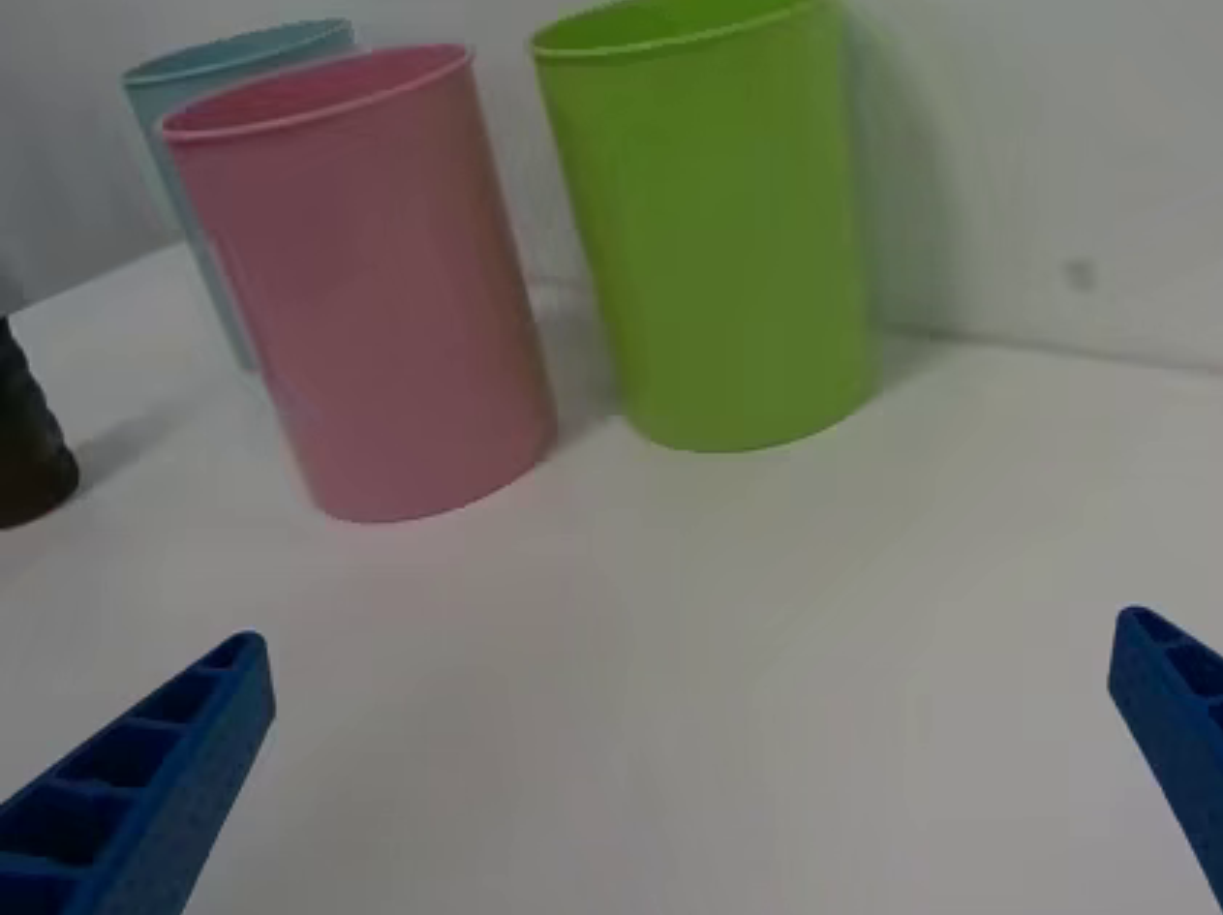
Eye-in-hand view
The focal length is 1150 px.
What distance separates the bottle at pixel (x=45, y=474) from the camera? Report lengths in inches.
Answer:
Approximately 27.1 in.
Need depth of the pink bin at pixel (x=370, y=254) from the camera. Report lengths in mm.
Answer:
It's 545 mm away.
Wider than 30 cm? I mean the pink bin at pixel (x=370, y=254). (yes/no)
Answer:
no
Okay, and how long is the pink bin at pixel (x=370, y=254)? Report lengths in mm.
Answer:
I'd guess 268 mm.
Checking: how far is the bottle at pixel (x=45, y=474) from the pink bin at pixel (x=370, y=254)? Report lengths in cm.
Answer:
Just about 30.4 cm.
